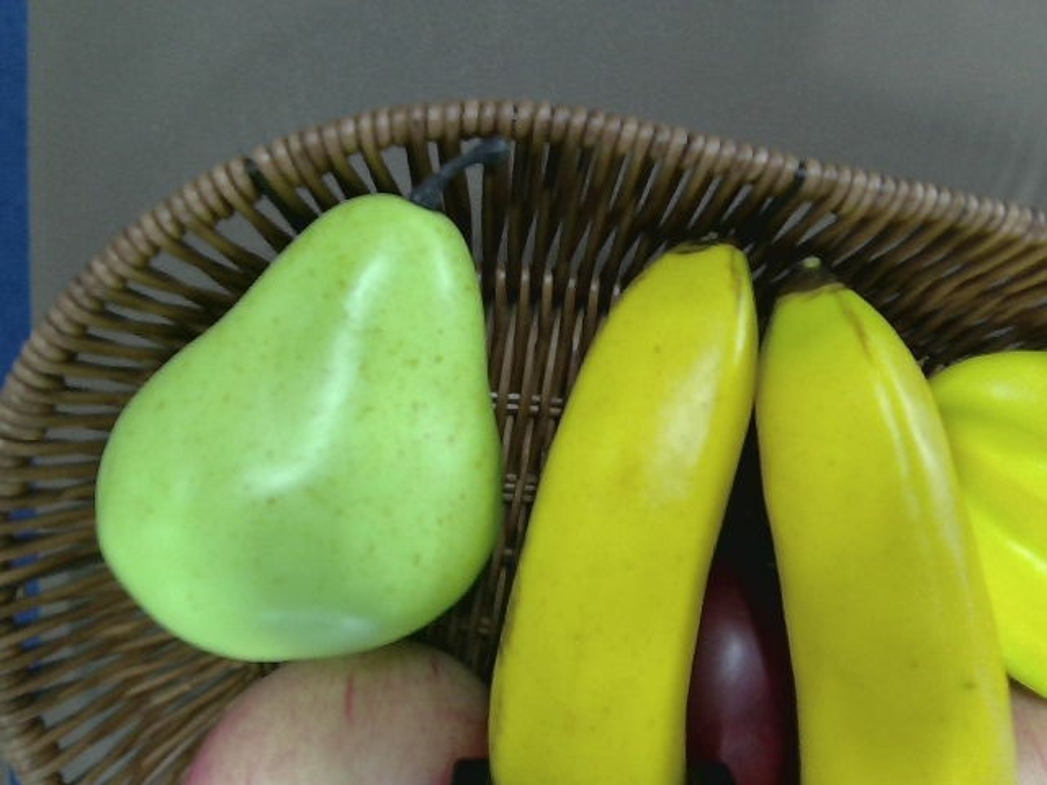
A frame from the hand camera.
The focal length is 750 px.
Q: I'm wondering whether the pear near (303, 442) is less wide than 0.2 metres. True or false?
A: True
Q: Estimate the distance that separates the pear near (303, 442) and the wicker basket near (195, 228). [m]
A: It's about 0.049 metres.
Q: How far is the wicker basket near (195, 228) from me, looking through this camera in m?
A: Roughly 0.142 metres from the viewpoint.
Q: Compute the depth of the pear near (303, 442) in camera coordinates. [m]
A: It's 0.126 metres away.
